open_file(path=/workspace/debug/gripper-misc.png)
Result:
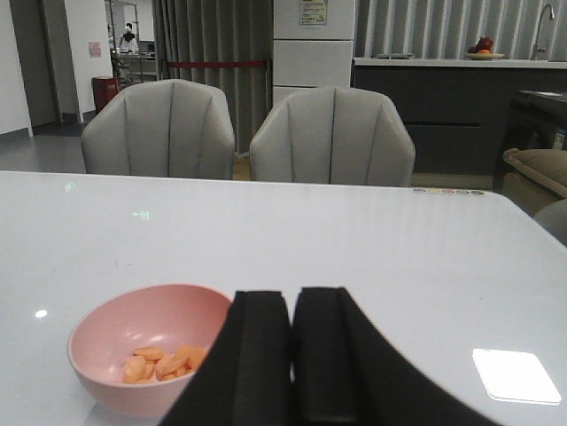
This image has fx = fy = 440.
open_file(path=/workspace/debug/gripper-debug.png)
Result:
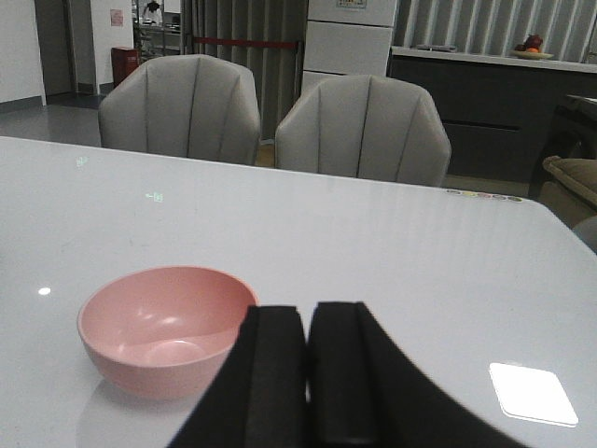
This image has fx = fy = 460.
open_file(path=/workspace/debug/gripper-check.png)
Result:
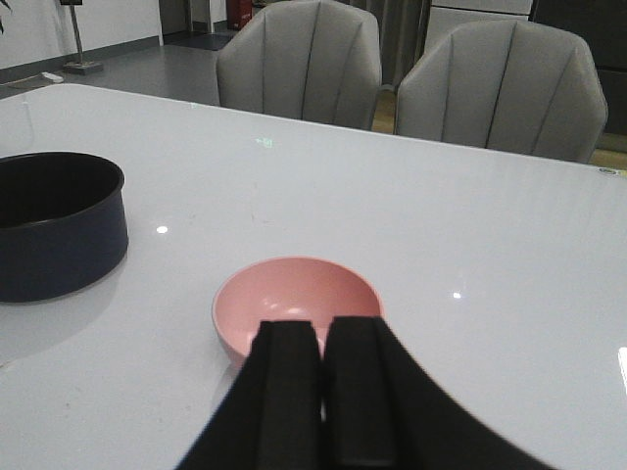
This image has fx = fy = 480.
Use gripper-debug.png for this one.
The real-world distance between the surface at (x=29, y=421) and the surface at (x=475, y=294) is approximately 45.2 cm.
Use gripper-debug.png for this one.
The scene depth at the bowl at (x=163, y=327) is 40.6 cm.
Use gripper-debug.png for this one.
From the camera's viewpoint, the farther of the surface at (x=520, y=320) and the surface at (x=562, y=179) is the surface at (x=562, y=179).
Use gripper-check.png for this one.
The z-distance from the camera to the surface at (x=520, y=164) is 81.1 cm.
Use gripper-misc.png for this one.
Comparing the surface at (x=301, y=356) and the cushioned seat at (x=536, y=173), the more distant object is the cushioned seat at (x=536, y=173).
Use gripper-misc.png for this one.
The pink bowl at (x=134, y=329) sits 40.1 cm from the camera.
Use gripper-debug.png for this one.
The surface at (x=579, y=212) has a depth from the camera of 137.6 cm.
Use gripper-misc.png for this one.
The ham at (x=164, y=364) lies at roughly 38.0 cm from the camera.
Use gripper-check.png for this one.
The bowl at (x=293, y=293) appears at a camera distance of 43.8 cm.
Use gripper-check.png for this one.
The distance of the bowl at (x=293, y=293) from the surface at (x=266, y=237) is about 14.9 cm.
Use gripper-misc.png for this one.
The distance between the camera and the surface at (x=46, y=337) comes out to 43.3 cm.
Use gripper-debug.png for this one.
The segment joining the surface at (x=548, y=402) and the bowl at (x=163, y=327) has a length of 33.1 cm.
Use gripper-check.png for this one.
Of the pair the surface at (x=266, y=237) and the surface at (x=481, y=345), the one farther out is the surface at (x=266, y=237).
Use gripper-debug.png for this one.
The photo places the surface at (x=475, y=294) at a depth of 53.7 cm.
